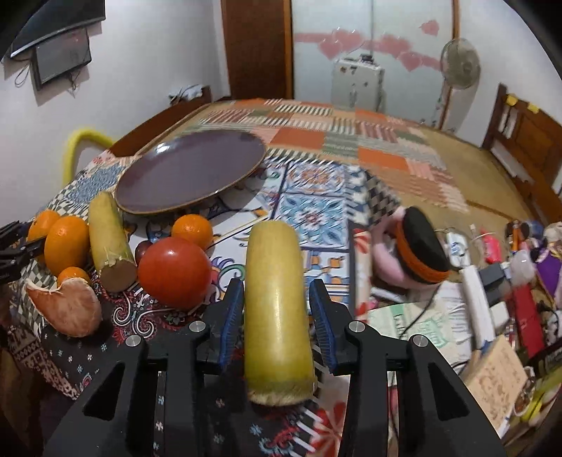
Guess how far the surface at x=423, y=266 is from the lens.
[1] 13.8 centimeters [2] 25.9 centimeters
2
Guess how far the surface at x=269, y=401 is from the lens.
[1] 16.1 centimeters [2] 7.4 centimeters [3] 23.8 centimeters [4] 10.9 centimeters
2
Guess how far the surface at x=158, y=96 is from the lens.
[1] 222.5 centimeters [2] 140.9 centimeters
2
Guess how far the surface at x=346, y=290 is from the lens.
[1] 22.0 centimeters [2] 14.3 centimeters [3] 33.8 centimeters
2
Guess how far the surface at x=150, y=113 is from the lens.
[1] 77.4 centimeters [2] 23.7 centimeters [3] 42.8 centimeters [4] 139.9 centimeters
4
